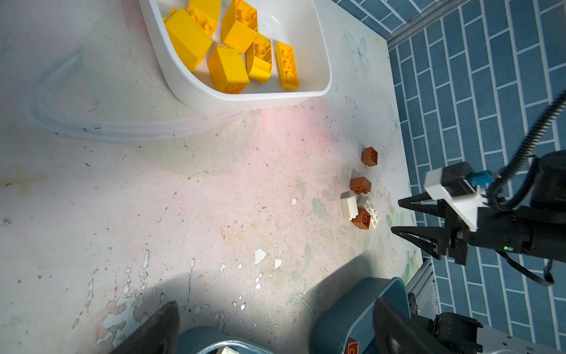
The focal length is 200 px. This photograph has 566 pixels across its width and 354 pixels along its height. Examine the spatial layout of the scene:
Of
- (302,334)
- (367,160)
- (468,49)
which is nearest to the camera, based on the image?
(302,334)

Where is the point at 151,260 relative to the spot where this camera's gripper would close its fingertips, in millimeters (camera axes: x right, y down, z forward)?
(-125, 12, 106)

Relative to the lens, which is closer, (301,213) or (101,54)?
(101,54)

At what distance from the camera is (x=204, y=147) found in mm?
244

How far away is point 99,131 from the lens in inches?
7.27

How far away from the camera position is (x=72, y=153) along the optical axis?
0.566 ft

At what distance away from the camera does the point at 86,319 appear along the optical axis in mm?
168

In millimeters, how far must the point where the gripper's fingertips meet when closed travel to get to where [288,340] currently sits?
253

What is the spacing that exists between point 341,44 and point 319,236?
16.78 inches

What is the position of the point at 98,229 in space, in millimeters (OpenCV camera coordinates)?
(-159, 29, 178)

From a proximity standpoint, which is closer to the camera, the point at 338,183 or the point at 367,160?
the point at 338,183

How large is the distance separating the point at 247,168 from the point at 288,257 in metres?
0.143

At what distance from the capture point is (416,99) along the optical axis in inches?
26.27

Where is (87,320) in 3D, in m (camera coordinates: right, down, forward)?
(-0.161, 0.100, 0.168)

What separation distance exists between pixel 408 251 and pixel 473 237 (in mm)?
376

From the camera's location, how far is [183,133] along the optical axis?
0.755ft

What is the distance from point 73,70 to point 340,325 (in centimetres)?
42.0

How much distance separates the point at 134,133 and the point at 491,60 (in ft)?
2.771

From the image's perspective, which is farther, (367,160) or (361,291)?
(367,160)

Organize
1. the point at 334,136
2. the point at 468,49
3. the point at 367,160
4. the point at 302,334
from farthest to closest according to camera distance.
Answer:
the point at 468,49, the point at 367,160, the point at 334,136, the point at 302,334

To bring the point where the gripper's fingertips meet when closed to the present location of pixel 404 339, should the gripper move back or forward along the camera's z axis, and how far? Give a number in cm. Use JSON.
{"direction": "back", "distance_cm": 2.3}

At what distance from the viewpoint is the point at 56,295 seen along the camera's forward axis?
0.159m

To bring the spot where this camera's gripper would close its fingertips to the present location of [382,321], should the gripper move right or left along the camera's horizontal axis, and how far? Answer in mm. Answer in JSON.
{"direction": "right", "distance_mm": 47}

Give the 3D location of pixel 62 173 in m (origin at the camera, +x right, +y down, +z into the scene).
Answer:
(-0.180, -0.017, 0.168)

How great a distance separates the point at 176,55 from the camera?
0.169 meters

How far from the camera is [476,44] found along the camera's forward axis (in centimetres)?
55.1

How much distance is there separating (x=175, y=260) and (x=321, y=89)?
295 millimetres
